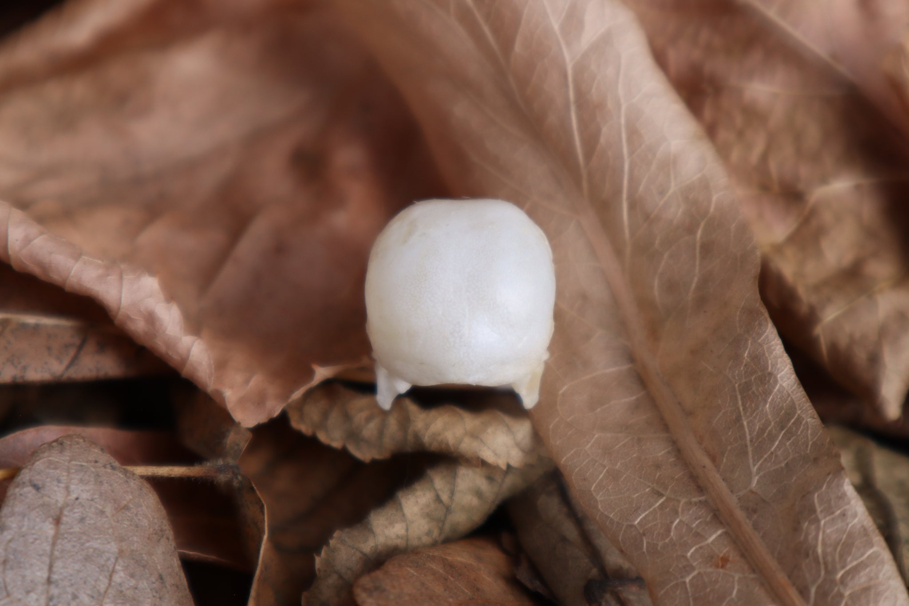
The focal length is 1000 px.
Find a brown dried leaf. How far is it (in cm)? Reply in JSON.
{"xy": [418, 427], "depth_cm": 9.3}
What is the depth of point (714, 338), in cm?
8.7
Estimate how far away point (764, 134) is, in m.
0.10
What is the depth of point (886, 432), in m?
0.10
